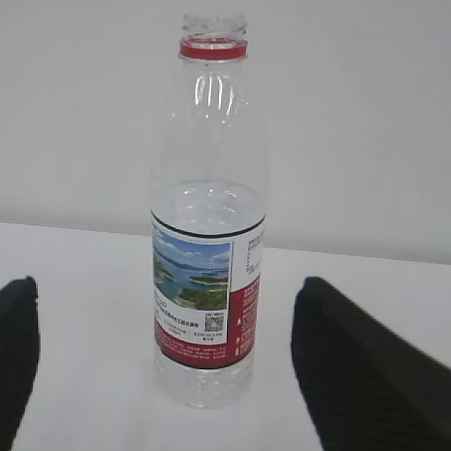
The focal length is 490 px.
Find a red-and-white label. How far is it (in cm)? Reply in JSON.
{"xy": [206, 276], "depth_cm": 25.2}
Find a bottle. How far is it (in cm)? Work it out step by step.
Location: (208, 174)
Endpoints: (151, 211), (264, 211)
Size in pixels = 264 - 151 = 113 px
Real size ≈ 5.8 cm
Depth = focal length × real size / size in pixels = 490 × 5.8 / 113 = 25.2 cm
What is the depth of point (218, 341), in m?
0.273
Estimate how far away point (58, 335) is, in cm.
36.1
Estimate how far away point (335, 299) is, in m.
0.104
